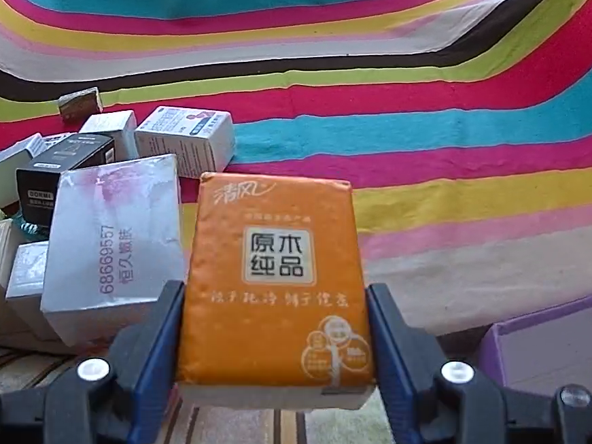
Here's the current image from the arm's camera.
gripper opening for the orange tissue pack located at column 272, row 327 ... 1.9 in
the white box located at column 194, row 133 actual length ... 3.1 in
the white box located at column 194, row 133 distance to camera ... 11.9 in
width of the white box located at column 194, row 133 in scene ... 2.1 in
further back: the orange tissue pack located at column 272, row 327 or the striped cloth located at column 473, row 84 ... The striped cloth
